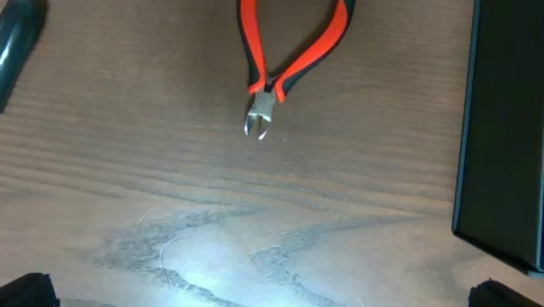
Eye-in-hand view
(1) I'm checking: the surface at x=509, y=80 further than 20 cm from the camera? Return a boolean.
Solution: true
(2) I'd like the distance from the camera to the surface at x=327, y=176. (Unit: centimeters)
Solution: 28.2 cm
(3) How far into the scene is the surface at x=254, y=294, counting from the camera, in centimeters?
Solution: 28.3 cm
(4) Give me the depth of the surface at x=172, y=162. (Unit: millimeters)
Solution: 275 mm
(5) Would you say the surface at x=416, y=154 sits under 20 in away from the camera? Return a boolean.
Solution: true
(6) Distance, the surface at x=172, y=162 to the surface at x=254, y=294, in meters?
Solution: 0.103 m
